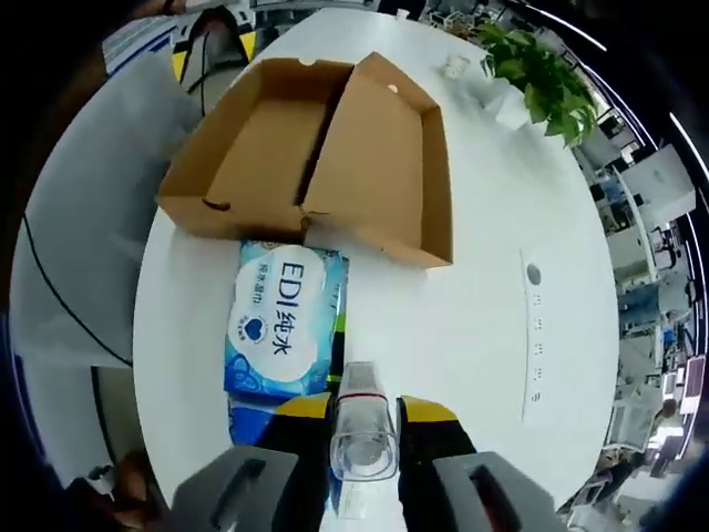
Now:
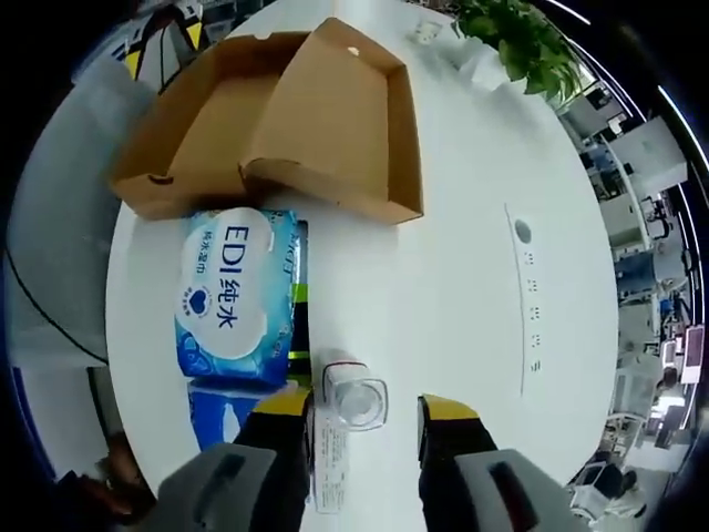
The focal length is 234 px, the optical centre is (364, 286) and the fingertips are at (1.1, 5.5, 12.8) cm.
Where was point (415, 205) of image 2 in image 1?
[447, 256]
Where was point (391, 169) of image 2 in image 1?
[425, 215]
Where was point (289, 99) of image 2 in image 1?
[340, 141]
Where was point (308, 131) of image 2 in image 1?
[357, 177]
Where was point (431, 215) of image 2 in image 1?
[457, 260]
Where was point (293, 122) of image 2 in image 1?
[344, 167]
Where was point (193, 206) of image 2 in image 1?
[242, 232]
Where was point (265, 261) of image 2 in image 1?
[318, 297]
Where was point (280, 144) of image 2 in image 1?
[334, 190]
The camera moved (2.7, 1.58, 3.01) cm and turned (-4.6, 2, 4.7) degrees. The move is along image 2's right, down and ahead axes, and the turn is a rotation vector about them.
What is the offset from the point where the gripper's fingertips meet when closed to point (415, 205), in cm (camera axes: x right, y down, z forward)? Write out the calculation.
Match in image 1: (447, 256)
Lens distortion: too large to triangulate
Depth by eye ~ 20.8 cm
Right of the camera ~ 4.8 cm
Down from the camera ~ -7.6 cm
From the fingertips = (right, down, depth) - fingertips = (4.8, -7.6, 20.8) - (1.1, 5.5, 12.8) = (3.7, -13.1, 8.0) cm
Would closing now pinch that exact spot? no
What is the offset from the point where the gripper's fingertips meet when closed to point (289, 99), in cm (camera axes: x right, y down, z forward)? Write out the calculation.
Match in image 1: (340, 141)
Lens distortion: too large to triangulate
Depth by eye ~ 15.4 cm
Right of the camera ~ -6.9 cm
Down from the camera ~ -17.1 cm
From the fingertips = (right, down, depth) - fingertips = (-6.9, -17.1, 15.4) - (1.1, 5.5, 12.8) = (-8.0, -22.6, 2.6) cm
Would closing now pinch that exact spot? no
